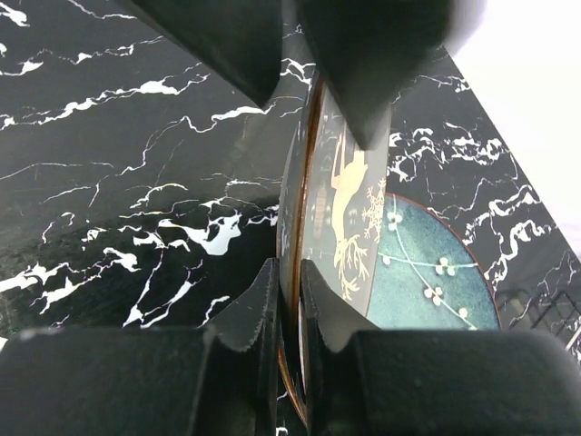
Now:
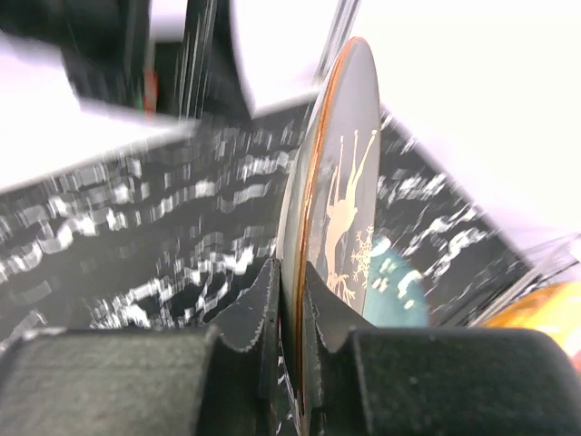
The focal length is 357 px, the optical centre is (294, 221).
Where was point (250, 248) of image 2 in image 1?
[235, 213]
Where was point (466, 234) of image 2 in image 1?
[524, 227]
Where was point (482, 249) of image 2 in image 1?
[541, 250]
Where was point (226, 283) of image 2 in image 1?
[188, 278]
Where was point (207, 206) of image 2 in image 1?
[161, 123]
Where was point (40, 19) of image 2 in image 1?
out of view
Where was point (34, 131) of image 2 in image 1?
out of view
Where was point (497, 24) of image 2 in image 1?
out of view
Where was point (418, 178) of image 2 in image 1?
[473, 137]
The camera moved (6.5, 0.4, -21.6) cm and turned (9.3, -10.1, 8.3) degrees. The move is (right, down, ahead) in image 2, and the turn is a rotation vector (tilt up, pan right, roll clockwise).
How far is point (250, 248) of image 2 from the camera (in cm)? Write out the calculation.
Match in image 1: (235, 213)
Lens distortion: small
Without the rotation = (235, 213) rotated by (-9.3, 10.1, -8.3) degrees = (302, 275)
Disparity in x = 302 - 250 = 52 px
Pixels from centre = 302 - 294 = 8 px
Depth = (focal length * move right - pixels from centre * move ahead) / disparity = (357 * 6.5 - 8 * (-21.6)) / 52 = (2320.5 - (-172.8)) / 52 = 2493.3 / 52 = 47.9 cm
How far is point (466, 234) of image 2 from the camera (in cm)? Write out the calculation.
Match in image 1: (524, 227)
Lens distortion: small
Without the rotation = (524, 227) rotated by (-9.3, 10.1, -8.3) degrees = (631, 247)
Disparity in x = 631 - 466 = 165 px
Pixels from centre = 631 - 294 = 337 px
Depth = (focal length * move right - pixels from centre * move ahead) / disparity = (357 * 6.5 - 337 * (-21.6)) / 165 = (2320.5 - (-7279.2)) / 165 = 9599.7 / 165 = 58.2 cm
